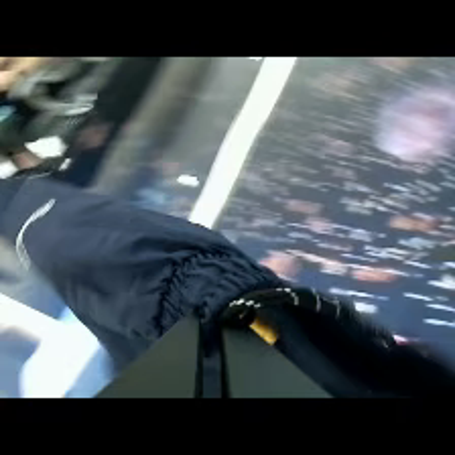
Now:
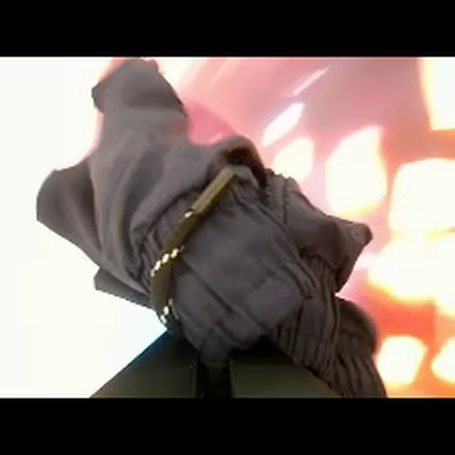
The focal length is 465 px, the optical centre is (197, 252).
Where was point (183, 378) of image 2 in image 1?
on the gripper
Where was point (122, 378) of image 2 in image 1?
on the gripper
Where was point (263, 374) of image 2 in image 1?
on the gripper
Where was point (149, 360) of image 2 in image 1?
on the gripper
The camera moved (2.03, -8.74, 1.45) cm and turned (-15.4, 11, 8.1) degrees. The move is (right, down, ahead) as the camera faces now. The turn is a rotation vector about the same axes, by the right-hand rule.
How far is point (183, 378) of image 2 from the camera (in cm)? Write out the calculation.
Match in image 1: it moves with the camera, so can't triangulate
Depth by eye ~ 10.6 cm
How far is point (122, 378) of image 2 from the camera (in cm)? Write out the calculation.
Match in image 1: it moves with the camera, so can't triangulate
Depth by eye ~ 10.4 cm
